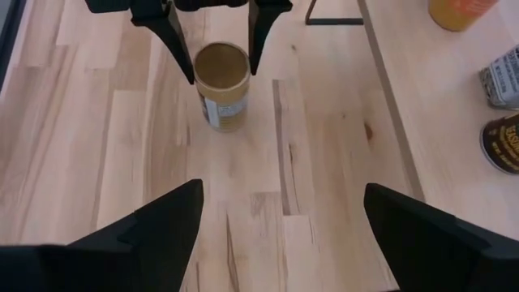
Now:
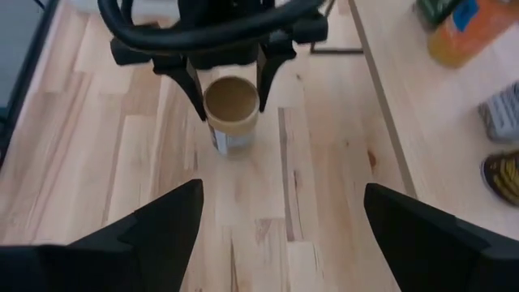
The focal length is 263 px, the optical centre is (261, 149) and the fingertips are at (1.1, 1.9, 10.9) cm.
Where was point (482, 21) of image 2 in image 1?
out of view
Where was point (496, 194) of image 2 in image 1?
[493, 161]
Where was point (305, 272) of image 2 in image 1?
[301, 244]
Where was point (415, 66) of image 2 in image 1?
[416, 30]
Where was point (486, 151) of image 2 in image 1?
[485, 118]
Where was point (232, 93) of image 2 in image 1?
[222, 60]
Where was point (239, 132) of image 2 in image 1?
[230, 100]
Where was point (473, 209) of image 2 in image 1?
[470, 178]
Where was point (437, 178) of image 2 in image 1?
[435, 147]
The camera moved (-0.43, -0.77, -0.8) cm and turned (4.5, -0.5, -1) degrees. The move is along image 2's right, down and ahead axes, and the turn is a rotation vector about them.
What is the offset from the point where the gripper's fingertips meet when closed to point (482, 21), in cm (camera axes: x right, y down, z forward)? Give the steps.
Match in image 1: out of view, so can't triangulate
Depth by eye ≈ 22.6 cm
Right of the camera ≈ 19.3 cm
Down from the camera ≈ -11.1 cm
From the fingertips = (right, down, depth) − fingertips = (19.3, -11.1, 22.6) − (1.1, 1.9, 10.9) = (18.2, -13.0, 11.7) cm
Is that point where the fingertips would close? no
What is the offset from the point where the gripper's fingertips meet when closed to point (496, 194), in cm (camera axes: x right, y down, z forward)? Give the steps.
Match in image 1: (493, 161)
Lens distortion: small
With the camera's turn undone = (493, 161) rotated by (-4.5, 0.5, 1) degrees = (498, 186)
Disparity in y = 186 − 194 = -8 px, too small to triangulate
Depth by eye ≈ 21.9 cm
Right of the camera ≈ 19.8 cm
Down from the camera ≈ 3.8 cm
From the fingertips = (right, down, depth) − fingertips = (19.8, 3.8, 21.9) − (1.1, 1.9, 10.9) = (18.7, 1.9, 11.0) cm
Is that point where the fingertips would close? no
